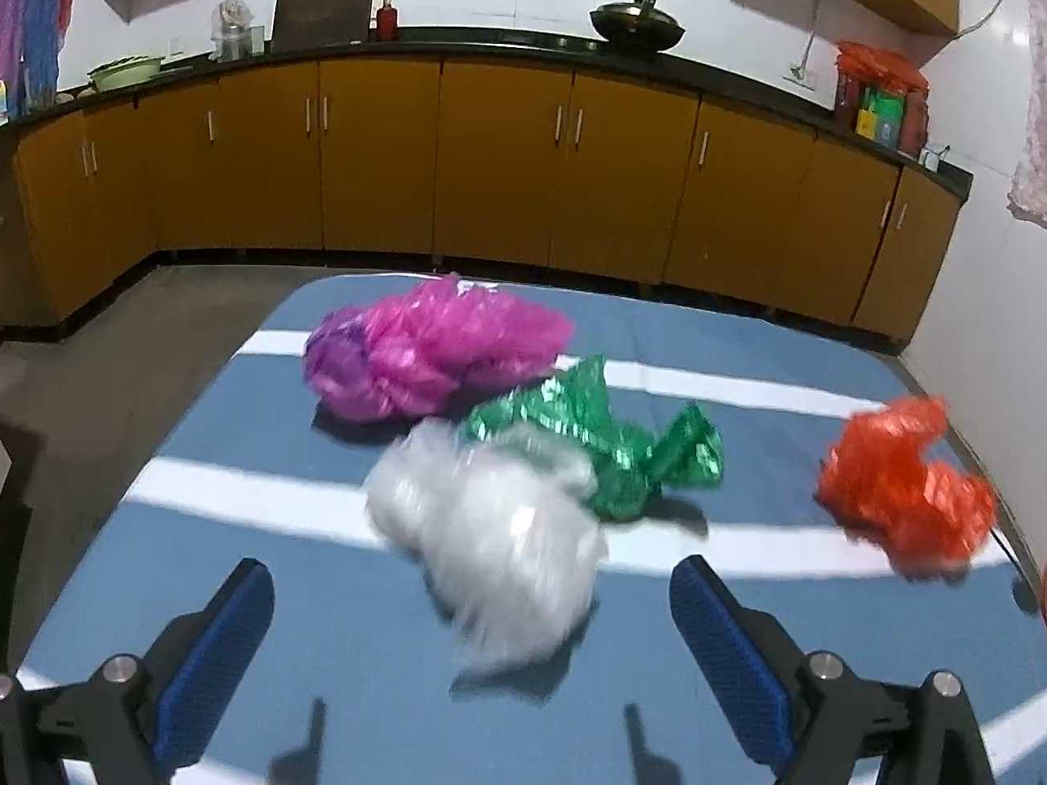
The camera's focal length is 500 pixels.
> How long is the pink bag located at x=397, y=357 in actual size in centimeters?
around 12.6 cm
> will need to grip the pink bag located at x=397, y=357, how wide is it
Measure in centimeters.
It measures about 5.8 cm.
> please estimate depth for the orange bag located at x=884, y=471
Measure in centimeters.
Roughly 18.0 cm from the viewpoint.
